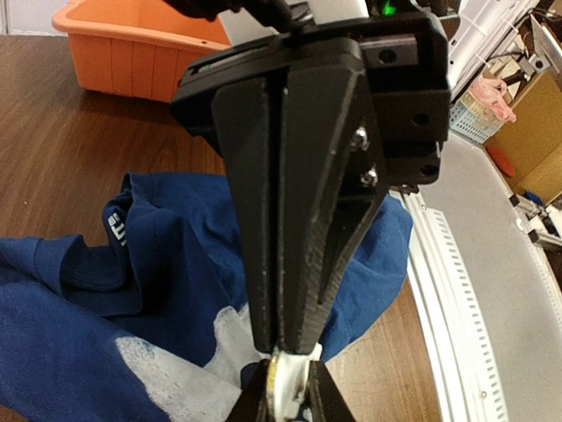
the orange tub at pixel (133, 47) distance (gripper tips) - 31.7 cm.
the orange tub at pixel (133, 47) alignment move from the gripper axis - 16.3 cm to the left; 14.8 cm up.
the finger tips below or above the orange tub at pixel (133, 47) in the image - Below.
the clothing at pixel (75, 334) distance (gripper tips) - 11.3 cm.
